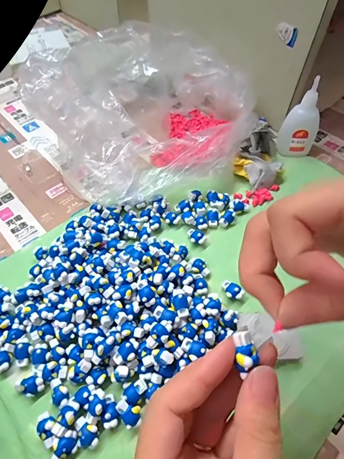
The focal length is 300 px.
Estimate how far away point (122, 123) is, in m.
0.319
